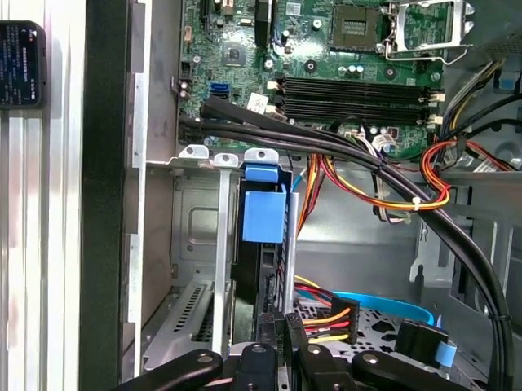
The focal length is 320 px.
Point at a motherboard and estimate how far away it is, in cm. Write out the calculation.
Location: (303, 63)
Edges: (181, 53), (440, 85)
Apparent size = √((440 − 181)² + (85 − 53)²) = 261 px
Actual size ≈ 24.5 cm
Depth = focal length × actual size ÷ apparent size = 320 × 24.5 ÷ 261 = 30.0 cm
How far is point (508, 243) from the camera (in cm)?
21.2
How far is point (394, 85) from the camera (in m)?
0.30
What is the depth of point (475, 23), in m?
0.27
